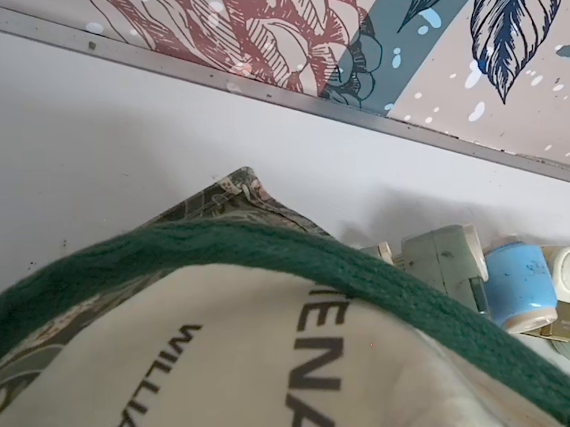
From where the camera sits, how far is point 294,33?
1.527 feet

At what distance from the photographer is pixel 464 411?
92 millimetres

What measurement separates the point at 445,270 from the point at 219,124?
8.59 inches

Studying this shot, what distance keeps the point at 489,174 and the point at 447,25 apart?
187 mm

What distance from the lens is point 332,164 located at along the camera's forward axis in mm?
470

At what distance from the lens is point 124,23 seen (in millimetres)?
444

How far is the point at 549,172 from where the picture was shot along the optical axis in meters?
0.657

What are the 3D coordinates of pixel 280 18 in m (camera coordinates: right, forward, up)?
(0.000, 0.452, 0.160)

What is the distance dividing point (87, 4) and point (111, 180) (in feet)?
0.473

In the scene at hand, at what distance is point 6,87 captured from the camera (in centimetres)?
37.3

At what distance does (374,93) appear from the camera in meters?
0.535

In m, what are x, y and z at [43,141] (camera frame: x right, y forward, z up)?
(-0.154, 0.367, 0.043)

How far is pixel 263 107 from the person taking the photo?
0.463 meters

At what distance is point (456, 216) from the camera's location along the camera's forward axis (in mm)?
515

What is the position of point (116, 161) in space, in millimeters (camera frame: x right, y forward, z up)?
(-113, 381, 33)
